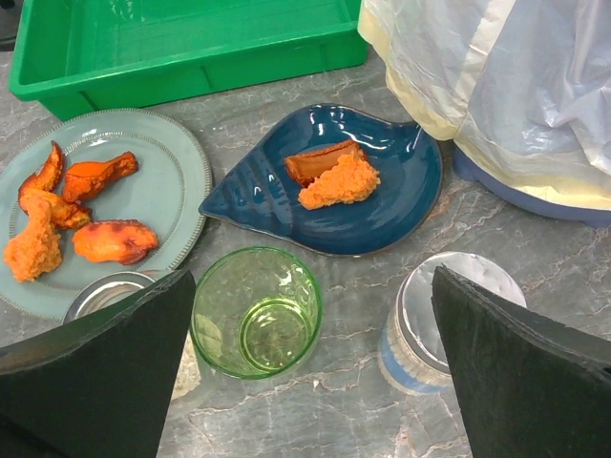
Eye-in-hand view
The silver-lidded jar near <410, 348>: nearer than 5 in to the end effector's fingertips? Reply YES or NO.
YES

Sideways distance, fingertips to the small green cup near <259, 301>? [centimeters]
4.3 cm left, more or less.

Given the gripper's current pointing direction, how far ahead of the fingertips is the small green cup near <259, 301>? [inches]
Close to 3.4 in.

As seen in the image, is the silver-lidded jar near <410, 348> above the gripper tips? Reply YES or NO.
NO.

